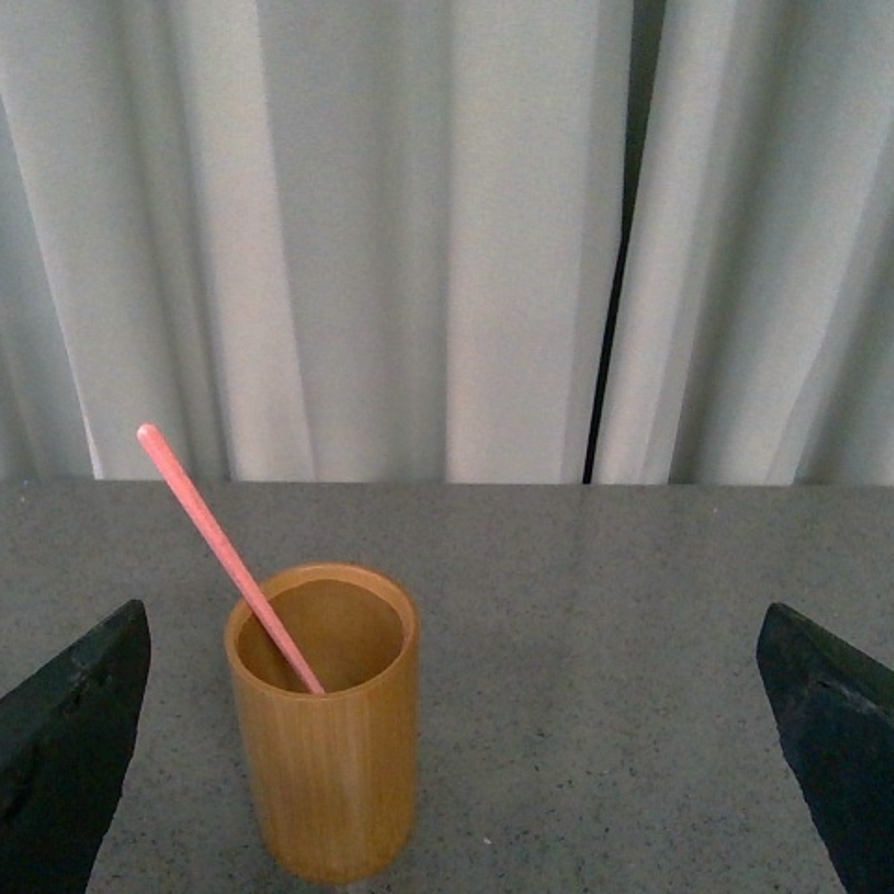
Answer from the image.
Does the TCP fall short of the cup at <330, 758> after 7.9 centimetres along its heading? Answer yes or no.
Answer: Yes
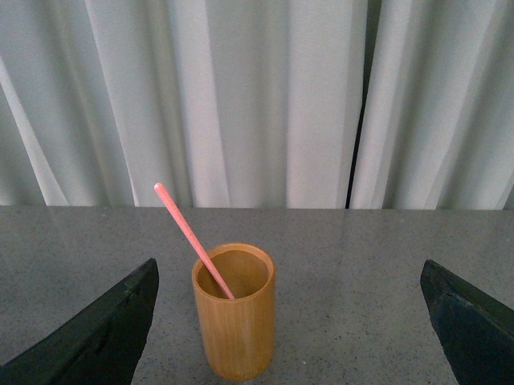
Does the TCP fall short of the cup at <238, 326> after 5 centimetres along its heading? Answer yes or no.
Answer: Yes
